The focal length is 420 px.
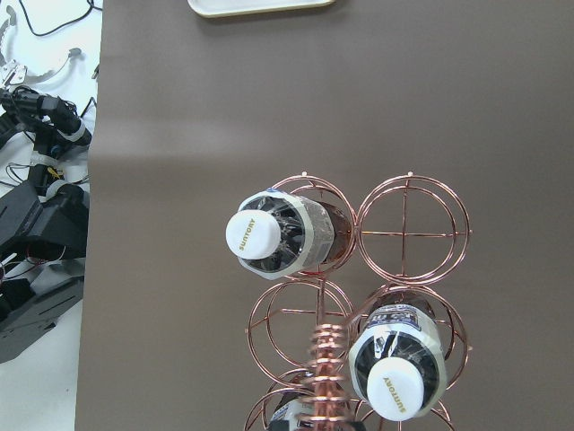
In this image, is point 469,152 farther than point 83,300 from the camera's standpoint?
No

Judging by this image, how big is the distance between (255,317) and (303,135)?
252 millimetres

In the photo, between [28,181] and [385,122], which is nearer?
[385,122]

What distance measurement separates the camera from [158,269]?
1.913 ft

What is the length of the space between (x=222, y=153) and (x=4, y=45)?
0.51 m

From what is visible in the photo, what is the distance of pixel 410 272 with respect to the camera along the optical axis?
53.1cm

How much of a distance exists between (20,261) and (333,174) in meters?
0.48

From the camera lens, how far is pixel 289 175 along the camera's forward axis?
557mm

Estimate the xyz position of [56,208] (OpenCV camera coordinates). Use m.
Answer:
(-0.325, -0.013, 0.587)

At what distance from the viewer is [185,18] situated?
58.4 centimetres

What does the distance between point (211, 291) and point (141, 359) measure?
0.463 feet

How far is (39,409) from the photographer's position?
720 mm

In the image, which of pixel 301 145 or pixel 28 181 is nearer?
pixel 301 145

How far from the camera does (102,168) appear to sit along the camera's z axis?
0.60 m

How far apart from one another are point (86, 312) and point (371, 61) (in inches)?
20.72

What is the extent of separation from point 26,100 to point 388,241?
0.58 meters

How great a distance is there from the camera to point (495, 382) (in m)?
0.51

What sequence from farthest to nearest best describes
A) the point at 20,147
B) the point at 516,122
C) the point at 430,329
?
1. the point at 20,147
2. the point at 516,122
3. the point at 430,329

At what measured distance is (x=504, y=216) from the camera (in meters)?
0.51

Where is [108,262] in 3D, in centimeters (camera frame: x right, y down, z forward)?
(-25.6, 6.4, 59.5)

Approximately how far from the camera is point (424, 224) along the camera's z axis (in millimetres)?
528

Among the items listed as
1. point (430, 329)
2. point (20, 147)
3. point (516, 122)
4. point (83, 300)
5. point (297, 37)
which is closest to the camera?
point (430, 329)

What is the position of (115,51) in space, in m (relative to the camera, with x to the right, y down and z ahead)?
(-0.247, -0.239, 0.598)
